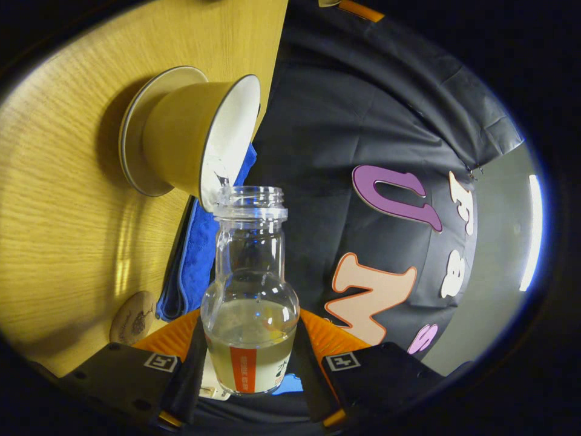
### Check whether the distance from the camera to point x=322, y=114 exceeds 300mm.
yes

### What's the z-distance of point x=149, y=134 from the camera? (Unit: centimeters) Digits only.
6.8

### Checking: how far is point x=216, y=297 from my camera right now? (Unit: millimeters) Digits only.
90

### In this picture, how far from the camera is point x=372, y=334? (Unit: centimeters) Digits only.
49.4

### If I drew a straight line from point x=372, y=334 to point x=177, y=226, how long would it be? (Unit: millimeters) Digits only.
670

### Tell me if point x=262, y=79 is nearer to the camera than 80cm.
yes

